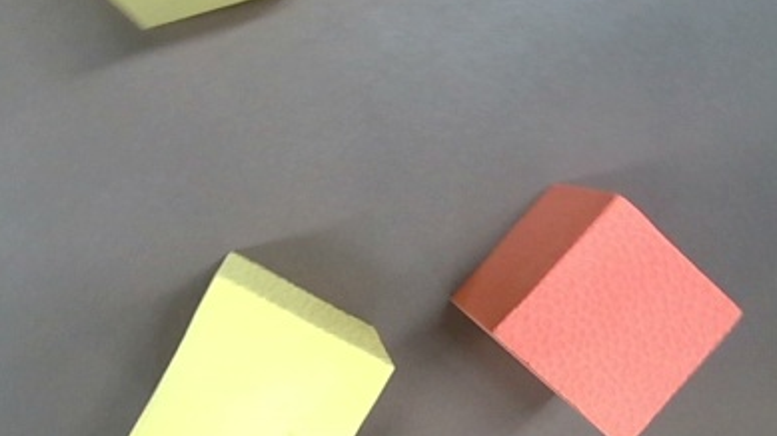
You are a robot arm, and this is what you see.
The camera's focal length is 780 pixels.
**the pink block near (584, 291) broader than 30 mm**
Yes.

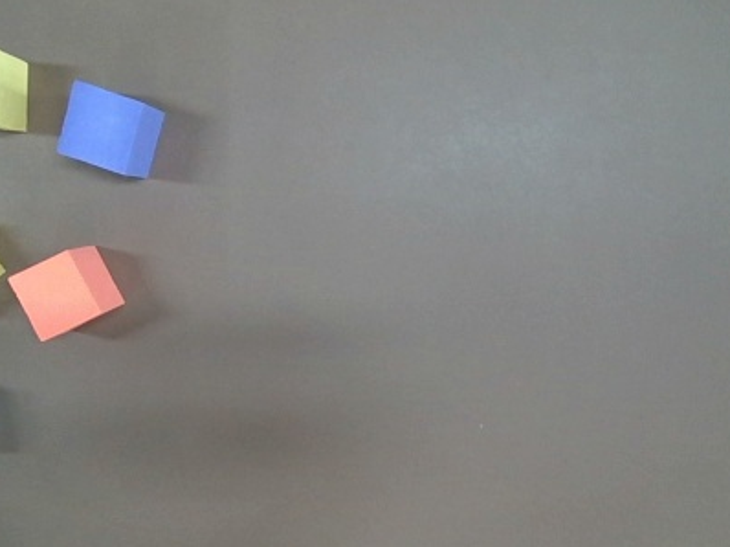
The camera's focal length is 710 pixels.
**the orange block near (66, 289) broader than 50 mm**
Yes.

